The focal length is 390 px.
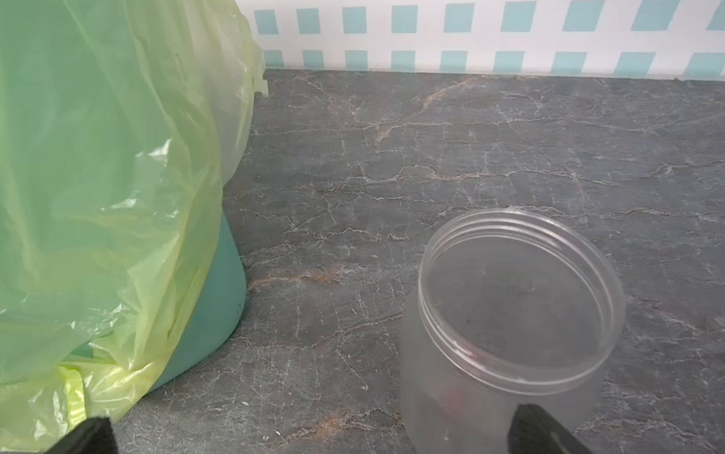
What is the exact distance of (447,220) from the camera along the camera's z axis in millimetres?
333

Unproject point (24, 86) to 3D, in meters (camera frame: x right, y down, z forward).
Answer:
(-0.098, -0.038, 0.100)

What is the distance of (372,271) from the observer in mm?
304

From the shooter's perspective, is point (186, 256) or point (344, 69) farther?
point (344, 69)

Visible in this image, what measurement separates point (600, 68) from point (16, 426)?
1.885 ft

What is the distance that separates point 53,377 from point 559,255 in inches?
8.89

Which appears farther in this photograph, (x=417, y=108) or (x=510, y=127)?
(x=417, y=108)

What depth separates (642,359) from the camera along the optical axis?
0.260m

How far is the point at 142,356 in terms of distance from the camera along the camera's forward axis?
0.165m

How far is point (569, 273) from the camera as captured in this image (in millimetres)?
155

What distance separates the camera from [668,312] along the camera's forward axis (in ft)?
0.911

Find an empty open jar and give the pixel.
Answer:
[510, 347]

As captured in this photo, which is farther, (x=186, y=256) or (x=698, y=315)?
(x=698, y=315)

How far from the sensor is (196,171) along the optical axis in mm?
157

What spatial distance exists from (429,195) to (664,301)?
0.543 ft

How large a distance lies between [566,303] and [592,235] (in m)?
0.194

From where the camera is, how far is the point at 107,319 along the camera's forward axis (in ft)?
0.517

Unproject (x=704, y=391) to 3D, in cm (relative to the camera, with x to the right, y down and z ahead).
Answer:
(18.4, 8.4, 24.8)
